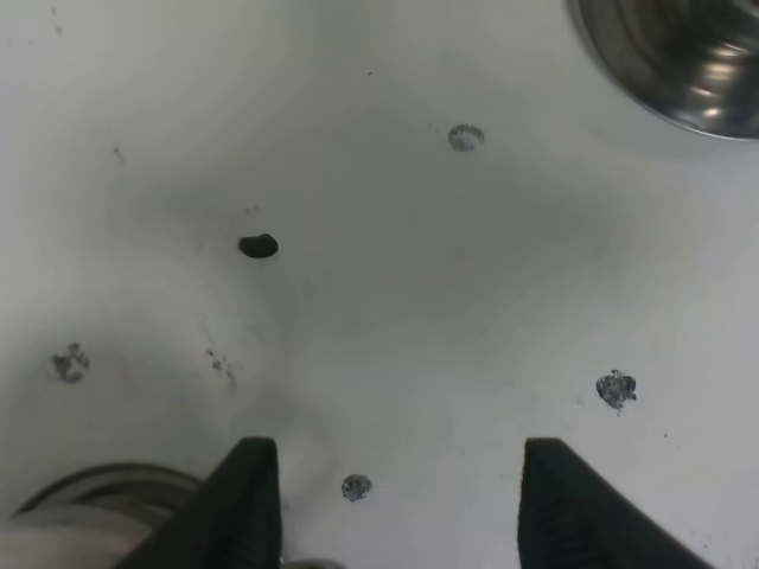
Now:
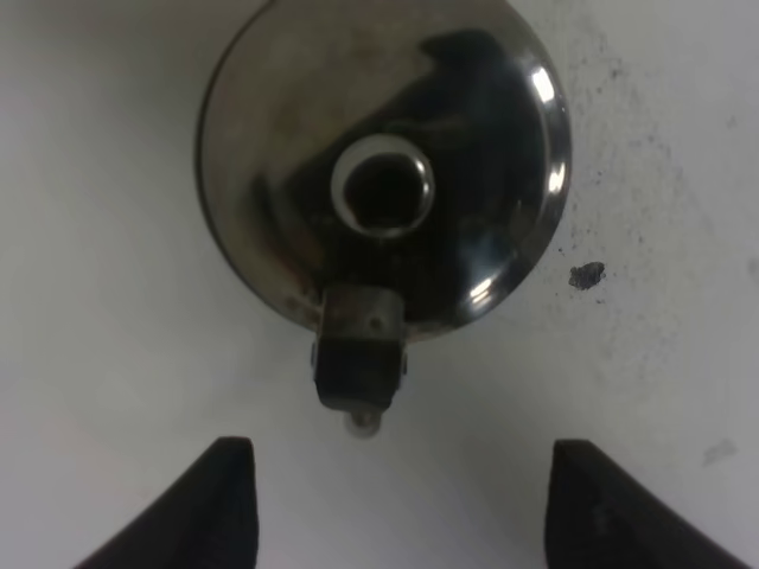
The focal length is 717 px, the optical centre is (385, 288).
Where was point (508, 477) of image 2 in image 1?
out of view
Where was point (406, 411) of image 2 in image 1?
out of view
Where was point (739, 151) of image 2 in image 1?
out of view
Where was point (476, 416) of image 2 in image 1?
out of view
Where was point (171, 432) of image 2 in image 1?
out of view
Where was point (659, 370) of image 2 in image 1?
out of view
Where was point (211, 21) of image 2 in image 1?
out of view
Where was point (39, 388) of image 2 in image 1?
out of view
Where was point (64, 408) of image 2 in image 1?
out of view
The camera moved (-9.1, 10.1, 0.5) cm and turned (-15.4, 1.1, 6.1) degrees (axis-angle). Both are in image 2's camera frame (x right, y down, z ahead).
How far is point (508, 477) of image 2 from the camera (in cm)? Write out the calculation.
Same point in image 1: out of view, so can't triangulate
Depth ≈ 25.3 cm
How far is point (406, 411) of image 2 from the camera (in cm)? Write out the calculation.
Same point in image 1: out of view, so can't triangulate
Depth ≈ 25.0 cm
